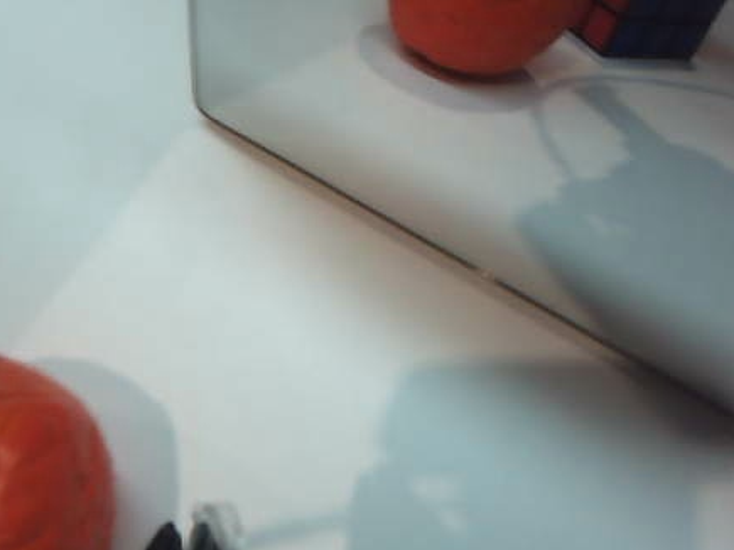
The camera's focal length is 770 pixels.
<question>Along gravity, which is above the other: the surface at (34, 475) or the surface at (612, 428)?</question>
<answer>surface at (34, 475)</answer>
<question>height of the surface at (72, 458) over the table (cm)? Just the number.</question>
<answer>5.3</answer>
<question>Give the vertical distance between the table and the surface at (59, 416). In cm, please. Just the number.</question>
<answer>5.4</answer>
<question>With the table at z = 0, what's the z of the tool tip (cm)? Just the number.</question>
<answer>10.7</answer>
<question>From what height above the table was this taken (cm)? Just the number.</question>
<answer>20.8</answer>
